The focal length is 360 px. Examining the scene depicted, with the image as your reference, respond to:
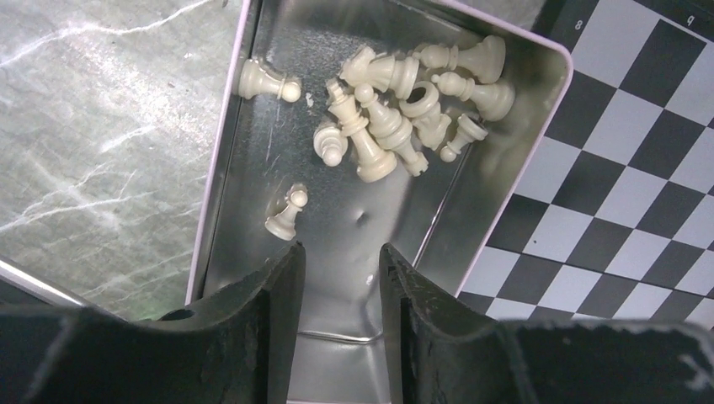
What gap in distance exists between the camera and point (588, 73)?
16.6cm

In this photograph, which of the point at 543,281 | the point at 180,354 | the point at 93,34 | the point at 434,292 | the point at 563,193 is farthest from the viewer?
the point at 543,281

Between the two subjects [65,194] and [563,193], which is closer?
[65,194]

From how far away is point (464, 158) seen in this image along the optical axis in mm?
188

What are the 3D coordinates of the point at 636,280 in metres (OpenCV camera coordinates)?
(0.181, 0.049, 0.232)

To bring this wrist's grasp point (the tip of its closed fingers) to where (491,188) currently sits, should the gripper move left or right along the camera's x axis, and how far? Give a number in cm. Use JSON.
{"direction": "right", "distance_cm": 6.9}

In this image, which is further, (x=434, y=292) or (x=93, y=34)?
(x=93, y=34)

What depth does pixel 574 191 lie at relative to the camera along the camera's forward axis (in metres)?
0.19

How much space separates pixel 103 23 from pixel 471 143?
0.17 meters

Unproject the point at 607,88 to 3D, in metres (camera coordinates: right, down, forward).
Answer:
(0.120, -0.055, 0.171)

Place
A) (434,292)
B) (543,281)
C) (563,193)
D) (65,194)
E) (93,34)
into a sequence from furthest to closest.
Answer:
(543,281)
(563,193)
(65,194)
(93,34)
(434,292)

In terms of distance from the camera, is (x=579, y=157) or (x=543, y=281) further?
(x=543, y=281)

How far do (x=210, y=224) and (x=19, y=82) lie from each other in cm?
9.5

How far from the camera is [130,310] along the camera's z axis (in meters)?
0.20

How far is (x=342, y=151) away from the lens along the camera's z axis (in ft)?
0.56

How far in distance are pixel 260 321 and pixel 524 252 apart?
0.17 m

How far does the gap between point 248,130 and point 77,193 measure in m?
0.09

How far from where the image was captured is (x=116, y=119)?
159 mm

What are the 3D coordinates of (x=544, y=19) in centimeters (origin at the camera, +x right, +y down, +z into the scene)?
(8.5, -8.4, 16.3)

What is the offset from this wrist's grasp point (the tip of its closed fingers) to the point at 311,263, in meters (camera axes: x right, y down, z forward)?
(-0.019, 0.016, 0.055)

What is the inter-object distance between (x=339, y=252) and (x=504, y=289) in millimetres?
102

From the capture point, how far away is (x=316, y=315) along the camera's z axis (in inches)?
8.70

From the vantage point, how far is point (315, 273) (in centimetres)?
20.6

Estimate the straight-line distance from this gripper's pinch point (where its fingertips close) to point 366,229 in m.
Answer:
0.05

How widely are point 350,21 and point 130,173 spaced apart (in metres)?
0.12

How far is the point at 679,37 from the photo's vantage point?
16.6 cm

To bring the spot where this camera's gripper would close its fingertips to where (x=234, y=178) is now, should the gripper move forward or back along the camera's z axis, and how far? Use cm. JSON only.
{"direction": "forward", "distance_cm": 2.7}
